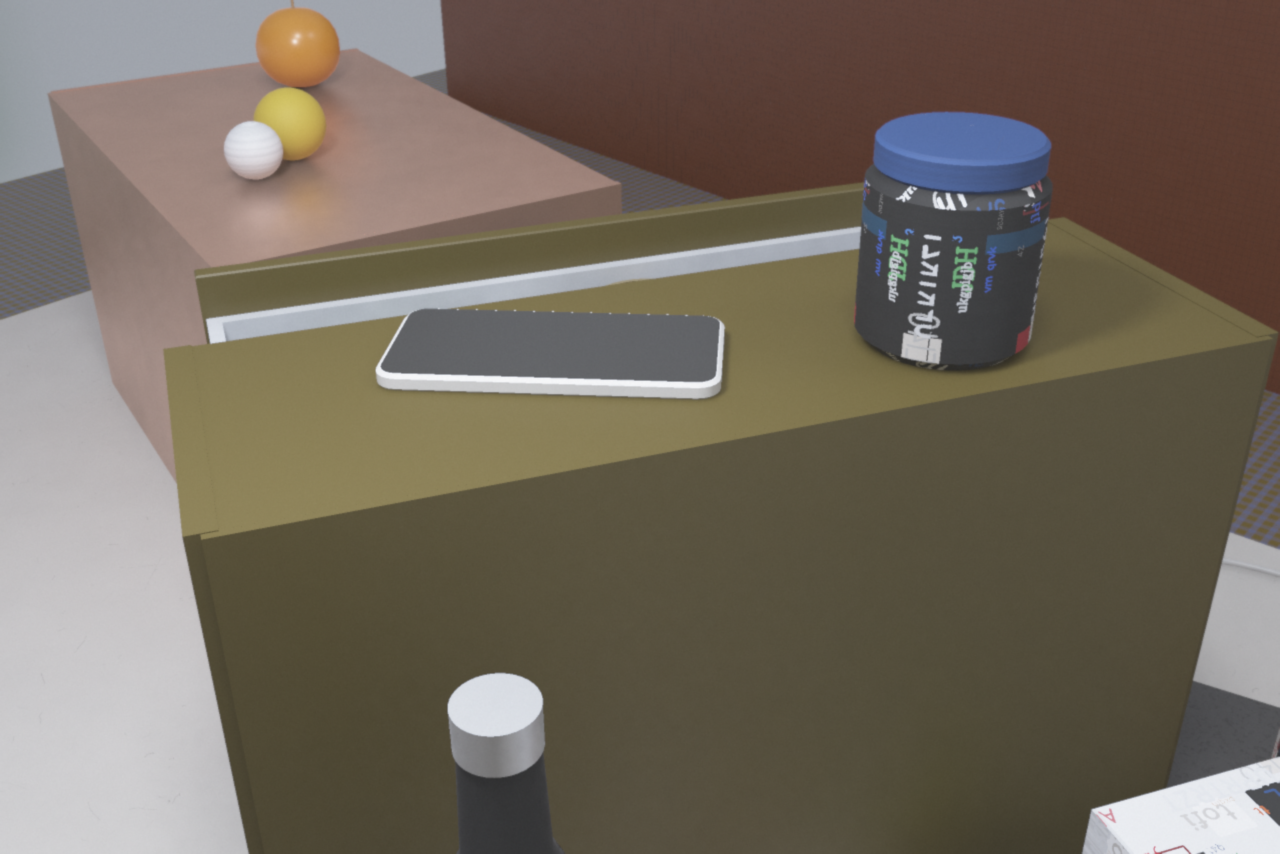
In this image, the depth of the jar at (952, 239) is roughly 55.6 centimetres.
Point (385, 116) sits 107.9 centimetres from the camera.
In this image, the depth of point (1183, 444) is roughly 62.9 centimetres.
For the ball at (293, 121) versus the phone at (555, 354), closer to the camera is the phone.
